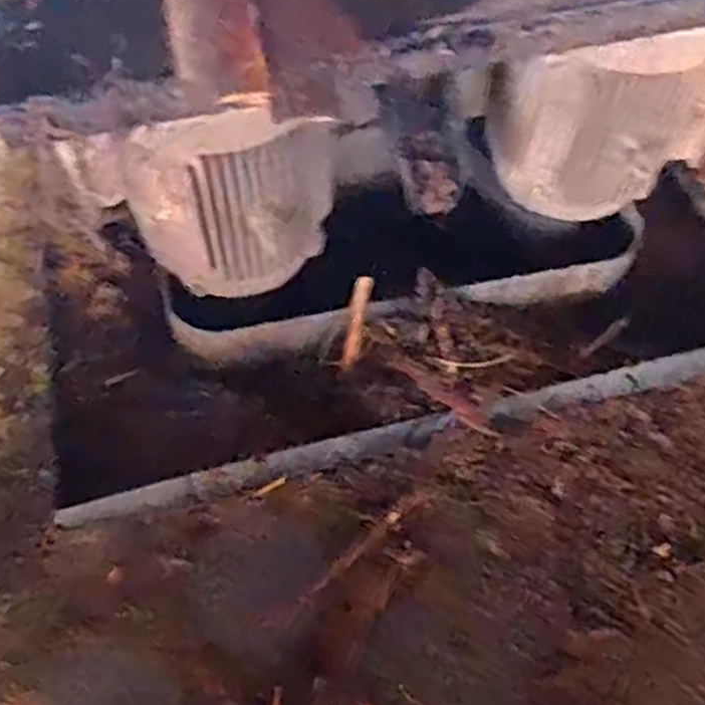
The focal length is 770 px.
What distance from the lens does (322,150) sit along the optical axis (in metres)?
1.198

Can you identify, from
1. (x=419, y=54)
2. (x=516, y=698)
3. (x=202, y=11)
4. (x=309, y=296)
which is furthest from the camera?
(x=309, y=296)

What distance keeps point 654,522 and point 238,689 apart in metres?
0.786

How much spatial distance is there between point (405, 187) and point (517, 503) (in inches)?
24.29

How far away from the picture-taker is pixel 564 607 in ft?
4.550

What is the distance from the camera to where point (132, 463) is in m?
1.515

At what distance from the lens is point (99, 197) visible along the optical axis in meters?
1.170

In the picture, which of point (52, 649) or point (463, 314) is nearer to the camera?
point (52, 649)

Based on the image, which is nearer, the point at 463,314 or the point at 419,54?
the point at 419,54

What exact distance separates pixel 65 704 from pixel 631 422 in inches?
43.99

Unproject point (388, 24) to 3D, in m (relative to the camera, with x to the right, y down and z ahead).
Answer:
(0.040, -0.371, 0.859)

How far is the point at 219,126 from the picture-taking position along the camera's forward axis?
102.7 centimetres

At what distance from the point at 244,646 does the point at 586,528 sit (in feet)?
2.121

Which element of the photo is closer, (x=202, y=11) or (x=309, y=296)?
(x=202, y=11)

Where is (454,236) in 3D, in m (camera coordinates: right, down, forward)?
(0.194, -0.222, 1.463)

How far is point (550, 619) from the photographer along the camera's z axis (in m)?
1.377

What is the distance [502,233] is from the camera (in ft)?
4.852

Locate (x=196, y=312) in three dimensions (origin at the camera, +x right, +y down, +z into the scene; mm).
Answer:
(-296, -76, 1467)

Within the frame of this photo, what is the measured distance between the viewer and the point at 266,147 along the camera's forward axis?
1077 millimetres

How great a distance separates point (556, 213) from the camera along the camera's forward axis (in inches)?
56.71

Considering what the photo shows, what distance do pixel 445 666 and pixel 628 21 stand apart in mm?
1031

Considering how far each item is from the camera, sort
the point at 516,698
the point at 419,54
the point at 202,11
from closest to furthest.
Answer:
the point at 202,11 → the point at 419,54 → the point at 516,698

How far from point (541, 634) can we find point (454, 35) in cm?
101.4
